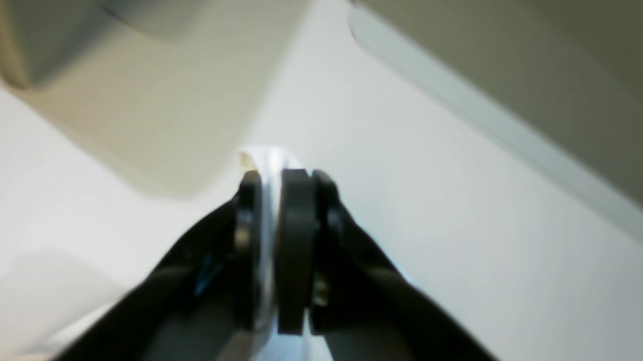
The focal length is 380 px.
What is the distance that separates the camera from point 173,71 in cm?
33.7

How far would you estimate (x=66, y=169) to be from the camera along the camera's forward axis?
0.262 m

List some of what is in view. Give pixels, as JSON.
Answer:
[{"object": "grey box", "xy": [535, 41]}]

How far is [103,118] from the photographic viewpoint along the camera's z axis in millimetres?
291

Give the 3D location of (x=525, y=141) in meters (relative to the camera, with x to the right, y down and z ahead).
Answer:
(0.253, -0.047, 0.508)

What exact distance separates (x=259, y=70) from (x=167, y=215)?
17.7 centimetres

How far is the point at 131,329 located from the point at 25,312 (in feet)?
0.740

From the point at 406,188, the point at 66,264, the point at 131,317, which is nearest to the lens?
the point at 131,317

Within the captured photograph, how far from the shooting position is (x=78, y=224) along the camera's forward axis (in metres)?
0.251

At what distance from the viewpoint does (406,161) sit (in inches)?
16.55

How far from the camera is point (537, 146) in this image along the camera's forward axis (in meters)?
0.514

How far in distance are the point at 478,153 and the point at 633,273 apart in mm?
257

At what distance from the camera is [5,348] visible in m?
0.203

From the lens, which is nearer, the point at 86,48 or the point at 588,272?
the point at 86,48

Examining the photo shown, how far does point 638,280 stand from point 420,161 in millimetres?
334

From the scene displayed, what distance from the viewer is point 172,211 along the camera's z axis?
28.4cm

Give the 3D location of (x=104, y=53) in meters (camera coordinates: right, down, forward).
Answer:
(-0.182, -0.106, 0.314)

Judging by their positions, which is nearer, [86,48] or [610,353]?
[86,48]
